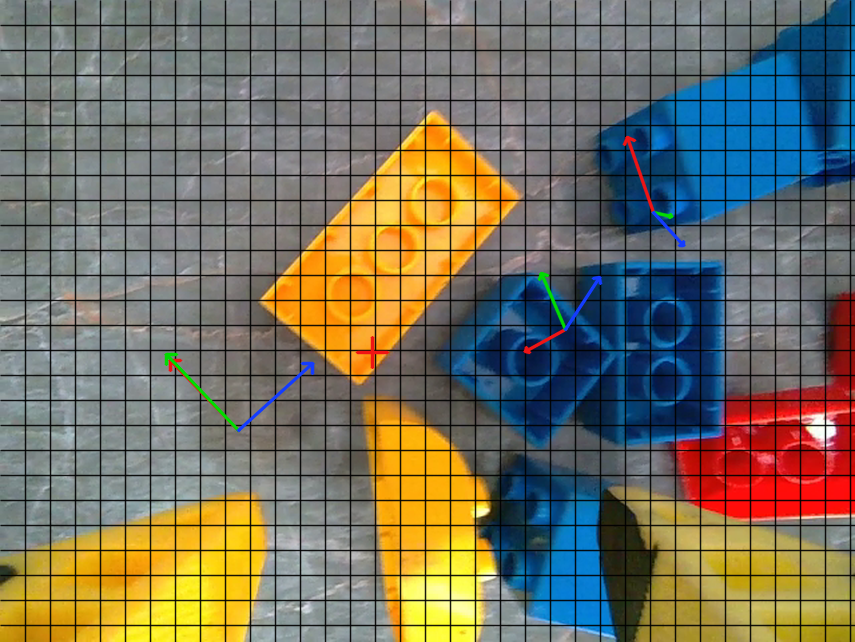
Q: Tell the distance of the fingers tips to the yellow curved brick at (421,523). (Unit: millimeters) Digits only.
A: 25
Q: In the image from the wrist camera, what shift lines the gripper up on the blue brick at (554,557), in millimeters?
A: right 31 and down 33
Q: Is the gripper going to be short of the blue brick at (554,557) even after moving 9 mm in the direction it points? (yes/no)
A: Yes
